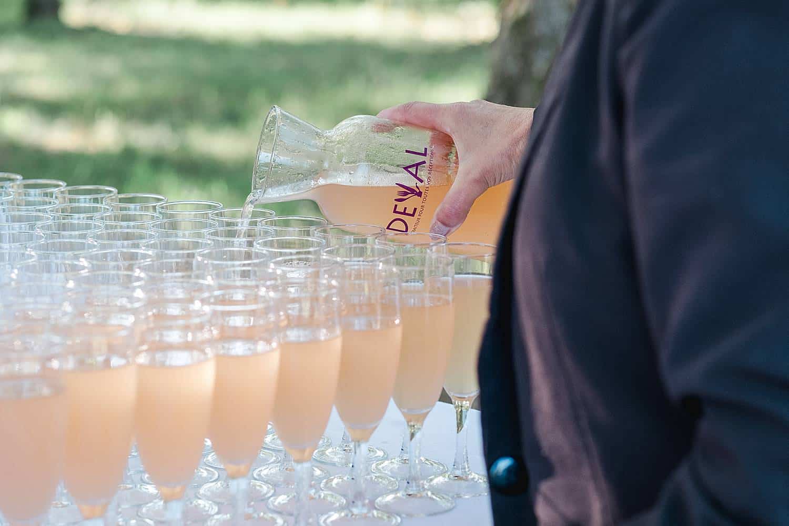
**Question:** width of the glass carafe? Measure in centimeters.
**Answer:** 8.1 cm wide.

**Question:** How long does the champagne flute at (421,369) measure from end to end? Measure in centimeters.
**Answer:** 17.5 cm or so.

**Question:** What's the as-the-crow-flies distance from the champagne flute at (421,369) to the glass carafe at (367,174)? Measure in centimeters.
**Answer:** About 21.6 cm.

